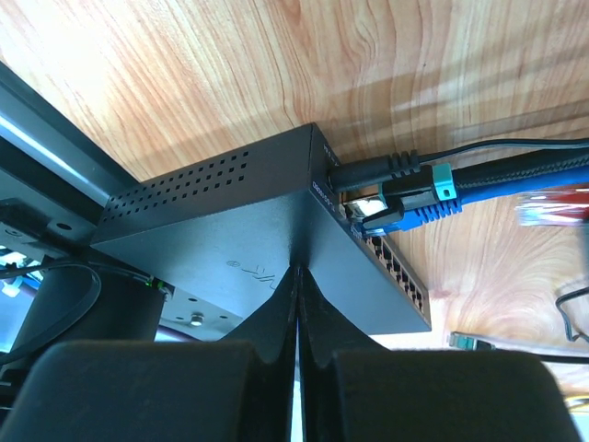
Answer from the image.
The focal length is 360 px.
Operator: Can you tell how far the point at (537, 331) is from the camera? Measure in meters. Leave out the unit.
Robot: 0.288
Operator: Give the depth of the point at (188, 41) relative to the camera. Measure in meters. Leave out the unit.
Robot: 0.090
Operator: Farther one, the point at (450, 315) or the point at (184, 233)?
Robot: point at (450, 315)
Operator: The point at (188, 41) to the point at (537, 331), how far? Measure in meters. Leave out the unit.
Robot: 0.325
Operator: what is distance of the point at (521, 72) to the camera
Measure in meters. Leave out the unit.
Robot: 0.090
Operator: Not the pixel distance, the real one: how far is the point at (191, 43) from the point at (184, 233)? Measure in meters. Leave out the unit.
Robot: 0.064
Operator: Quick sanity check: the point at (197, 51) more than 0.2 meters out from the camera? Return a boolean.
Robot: False
